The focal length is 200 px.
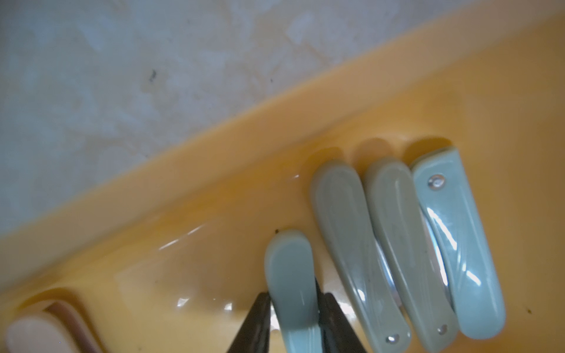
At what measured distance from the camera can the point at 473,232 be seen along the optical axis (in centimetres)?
9.0

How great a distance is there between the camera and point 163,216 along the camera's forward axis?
0.083m

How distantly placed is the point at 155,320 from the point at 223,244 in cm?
4.5

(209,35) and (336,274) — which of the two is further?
(336,274)

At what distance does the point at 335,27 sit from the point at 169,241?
108 millimetres

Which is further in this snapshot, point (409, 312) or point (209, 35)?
point (409, 312)

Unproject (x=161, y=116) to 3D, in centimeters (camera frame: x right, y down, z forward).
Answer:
(-5.0, -2.5, 7.9)

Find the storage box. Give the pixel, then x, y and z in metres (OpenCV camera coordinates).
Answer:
(213,183), at (-0.031, 0.000, 0.084)

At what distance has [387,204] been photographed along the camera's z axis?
0.282 feet

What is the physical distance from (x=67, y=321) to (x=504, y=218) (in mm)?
206

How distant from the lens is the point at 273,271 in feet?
0.268

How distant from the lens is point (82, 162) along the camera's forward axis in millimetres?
79

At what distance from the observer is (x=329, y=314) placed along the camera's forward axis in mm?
76

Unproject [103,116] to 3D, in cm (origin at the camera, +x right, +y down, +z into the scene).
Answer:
(-7.2, -2.5, 7.7)

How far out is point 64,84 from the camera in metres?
0.074

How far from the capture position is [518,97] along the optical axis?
0.299ft

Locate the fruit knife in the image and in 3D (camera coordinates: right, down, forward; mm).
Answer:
(288, 263), at (1, 31, 82)

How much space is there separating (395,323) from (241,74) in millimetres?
127
